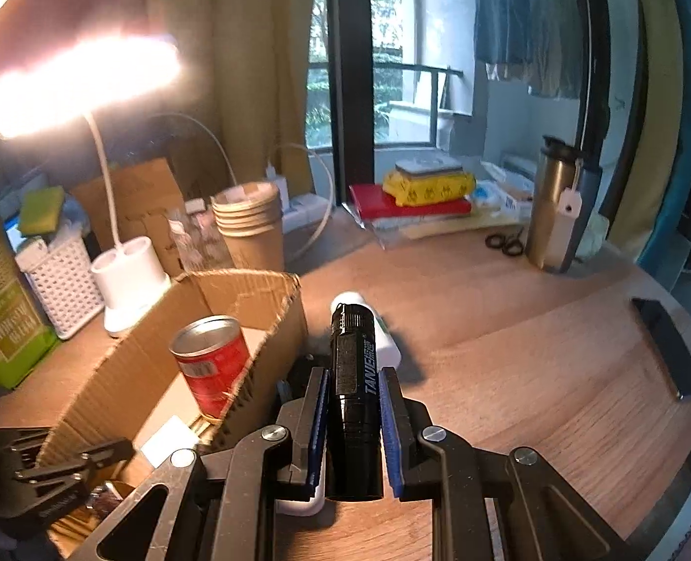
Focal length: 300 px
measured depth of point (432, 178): 16.4 inches
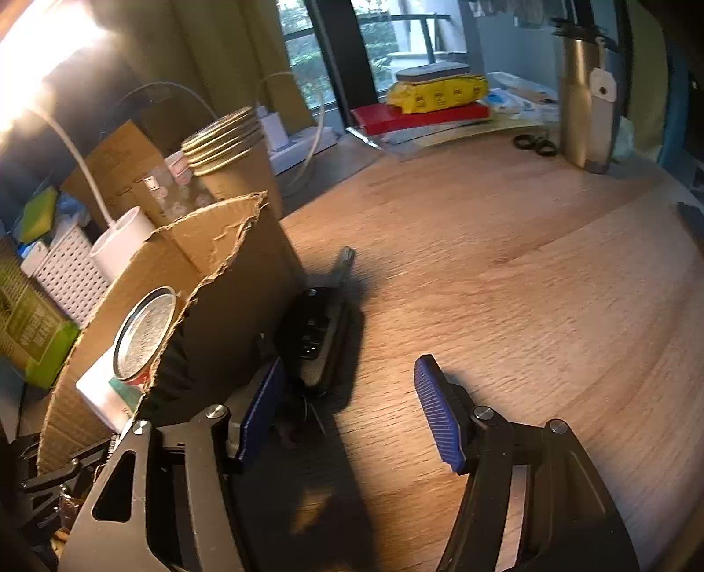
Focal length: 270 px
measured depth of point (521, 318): 5.0 inches
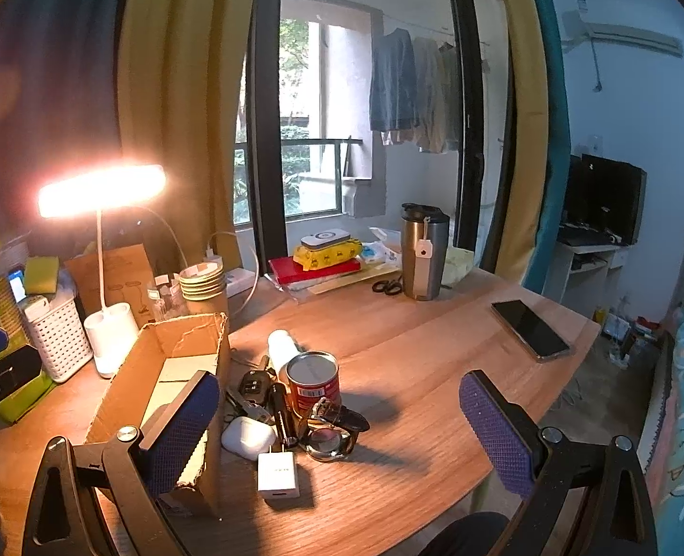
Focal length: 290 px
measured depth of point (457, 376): 13.7 inches
